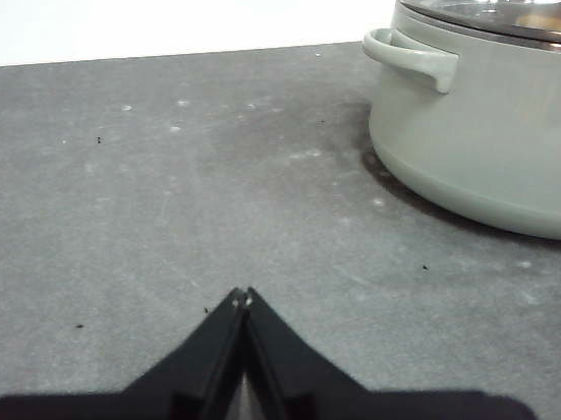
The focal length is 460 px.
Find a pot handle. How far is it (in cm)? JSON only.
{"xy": [388, 46], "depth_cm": 29.3}
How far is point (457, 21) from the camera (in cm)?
28.1
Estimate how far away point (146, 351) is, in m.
0.251
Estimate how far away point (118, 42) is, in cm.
68.3
